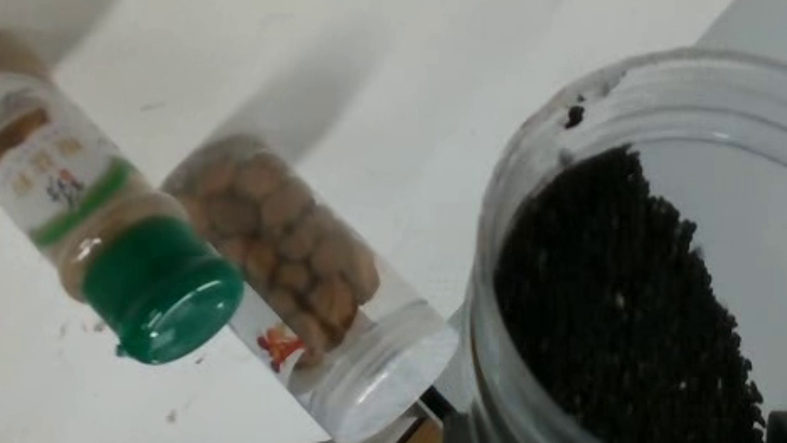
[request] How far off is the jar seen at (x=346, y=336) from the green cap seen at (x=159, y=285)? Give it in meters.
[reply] 0.123 m
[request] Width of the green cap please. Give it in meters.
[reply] 0.037 m
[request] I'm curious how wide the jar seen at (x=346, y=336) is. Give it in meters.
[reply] 0.062 m
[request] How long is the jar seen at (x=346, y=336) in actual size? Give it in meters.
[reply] 0.132 m
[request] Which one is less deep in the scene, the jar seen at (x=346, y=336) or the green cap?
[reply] the green cap
